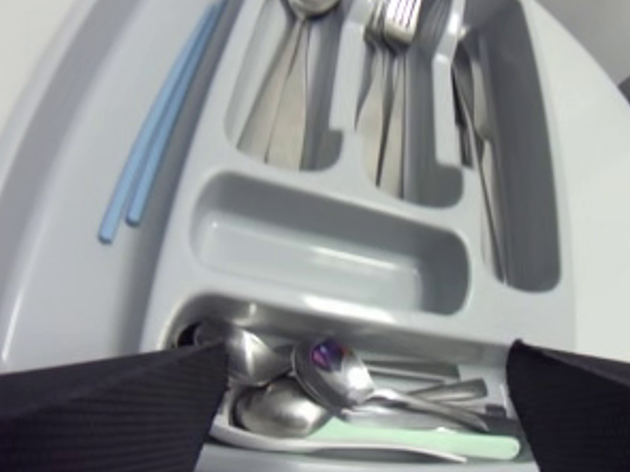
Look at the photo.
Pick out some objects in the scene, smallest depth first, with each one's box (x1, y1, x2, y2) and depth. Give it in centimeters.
metal spoon: [293, 337, 487, 431], 18.8 cm
blue chopstick: [98, 0, 224, 243], 20.0 cm
light green handled utensil: [305, 419, 521, 461], 21.5 cm

